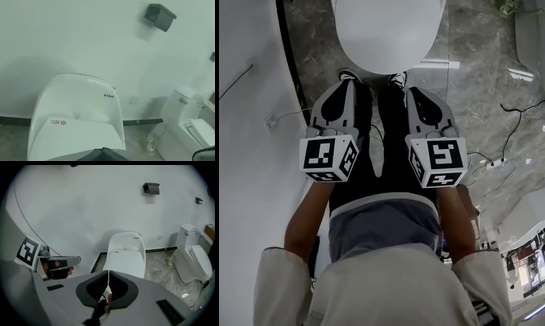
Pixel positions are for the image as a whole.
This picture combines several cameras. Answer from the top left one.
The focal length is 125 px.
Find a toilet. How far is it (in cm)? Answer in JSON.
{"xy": [76, 124], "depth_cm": 51.3}
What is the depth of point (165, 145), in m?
1.019
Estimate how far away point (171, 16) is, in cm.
66.9
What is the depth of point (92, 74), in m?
0.842
